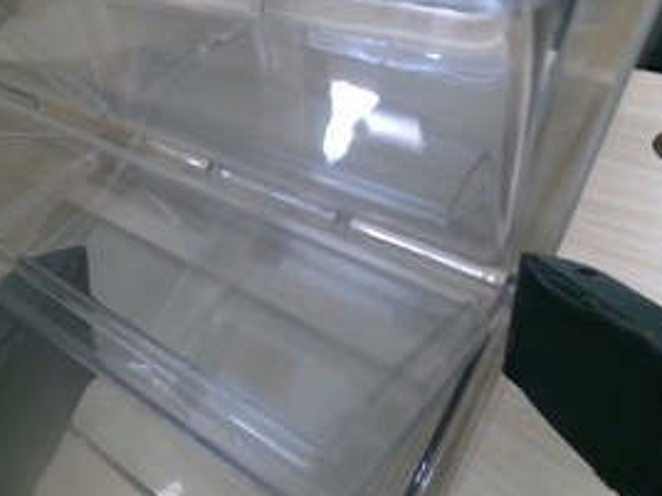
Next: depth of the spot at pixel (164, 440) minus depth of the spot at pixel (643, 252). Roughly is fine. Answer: Depth difference is -76 mm.
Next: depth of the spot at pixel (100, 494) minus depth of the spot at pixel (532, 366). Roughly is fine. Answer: Depth difference is 116 mm.
